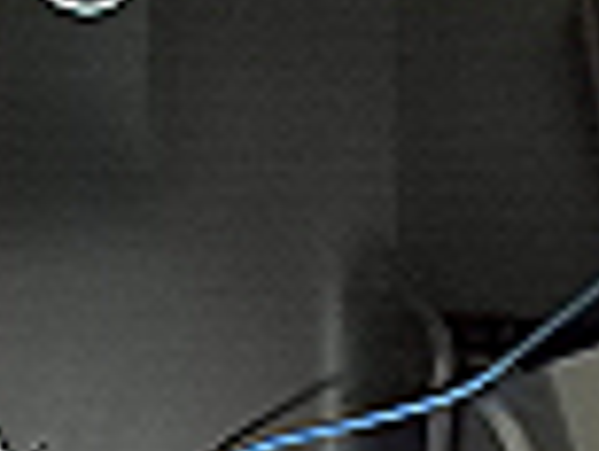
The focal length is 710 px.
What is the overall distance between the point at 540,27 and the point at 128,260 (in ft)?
1.098

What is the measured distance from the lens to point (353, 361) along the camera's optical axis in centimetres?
36.0

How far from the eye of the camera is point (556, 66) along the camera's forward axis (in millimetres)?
501

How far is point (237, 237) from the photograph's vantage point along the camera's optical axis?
0.351 m

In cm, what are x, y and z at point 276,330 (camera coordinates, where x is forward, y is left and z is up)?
(35.2, 1.2, -5.2)

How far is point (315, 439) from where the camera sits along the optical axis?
35.0cm

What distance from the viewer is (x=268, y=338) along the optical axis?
35.0 centimetres

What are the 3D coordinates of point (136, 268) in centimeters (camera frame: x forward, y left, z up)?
(33.3, 7.9, -2.1)

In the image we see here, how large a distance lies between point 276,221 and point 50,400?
138 millimetres

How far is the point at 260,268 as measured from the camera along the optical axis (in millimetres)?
353

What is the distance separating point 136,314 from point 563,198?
0.298 m

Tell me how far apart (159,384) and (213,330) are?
0.037 metres

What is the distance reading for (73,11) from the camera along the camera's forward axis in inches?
12.90

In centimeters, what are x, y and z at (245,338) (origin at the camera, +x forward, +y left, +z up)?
(34.6, 2.7, -5.5)

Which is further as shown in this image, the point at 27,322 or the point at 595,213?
the point at 595,213

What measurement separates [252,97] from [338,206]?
2.82 inches

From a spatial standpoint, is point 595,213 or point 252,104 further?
point 595,213

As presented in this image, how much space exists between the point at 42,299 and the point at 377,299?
0.166 metres

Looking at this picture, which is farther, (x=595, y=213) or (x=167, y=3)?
(x=595, y=213)

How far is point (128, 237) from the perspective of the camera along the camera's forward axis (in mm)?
334

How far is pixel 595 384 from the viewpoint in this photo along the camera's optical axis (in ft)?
1.140
